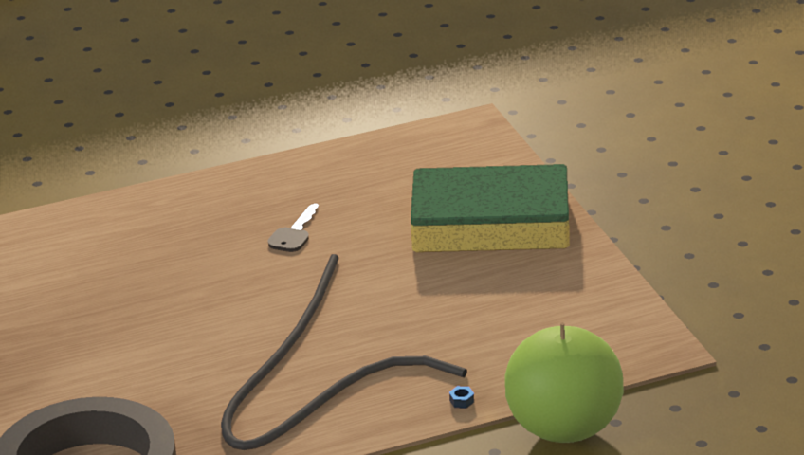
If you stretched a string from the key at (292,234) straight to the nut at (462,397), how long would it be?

0.2 m

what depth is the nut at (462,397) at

1.5 m

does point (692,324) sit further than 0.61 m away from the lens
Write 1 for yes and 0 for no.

1

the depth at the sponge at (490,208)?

1.6 m

